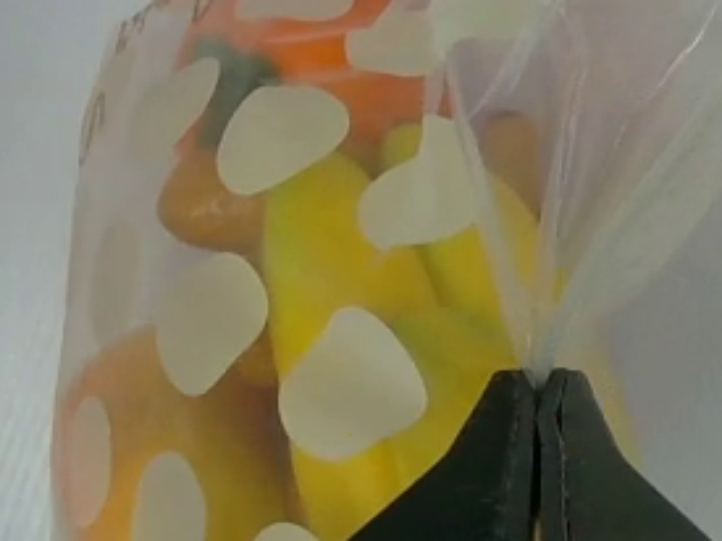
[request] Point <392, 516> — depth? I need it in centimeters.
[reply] It's about 9.4 centimeters away.
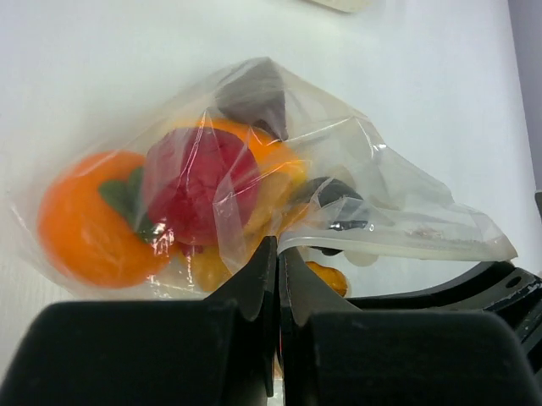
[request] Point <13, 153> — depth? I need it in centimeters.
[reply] It's about 21.2 centimeters away.
